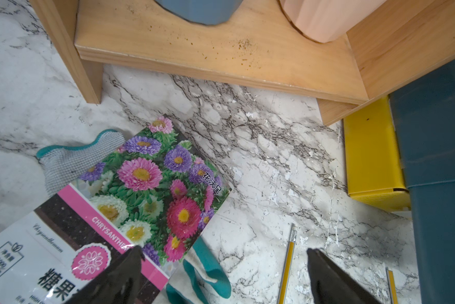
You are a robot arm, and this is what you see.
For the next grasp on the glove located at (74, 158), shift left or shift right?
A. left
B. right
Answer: A. left
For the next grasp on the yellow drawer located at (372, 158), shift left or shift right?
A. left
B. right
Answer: B. right
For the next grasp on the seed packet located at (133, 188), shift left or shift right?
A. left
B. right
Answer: A. left
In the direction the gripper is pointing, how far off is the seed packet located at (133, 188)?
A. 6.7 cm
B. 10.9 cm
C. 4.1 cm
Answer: A. 6.7 cm
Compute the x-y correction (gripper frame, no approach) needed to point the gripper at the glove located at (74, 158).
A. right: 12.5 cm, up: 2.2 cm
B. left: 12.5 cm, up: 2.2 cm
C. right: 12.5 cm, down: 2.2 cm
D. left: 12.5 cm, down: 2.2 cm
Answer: B. left: 12.5 cm, up: 2.2 cm
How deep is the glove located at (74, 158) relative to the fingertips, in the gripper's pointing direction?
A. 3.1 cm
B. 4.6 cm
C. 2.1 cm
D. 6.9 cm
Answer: D. 6.9 cm
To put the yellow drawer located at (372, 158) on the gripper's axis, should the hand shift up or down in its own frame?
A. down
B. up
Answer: A. down
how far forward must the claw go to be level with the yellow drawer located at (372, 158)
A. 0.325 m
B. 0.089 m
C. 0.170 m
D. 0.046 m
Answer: C. 0.170 m
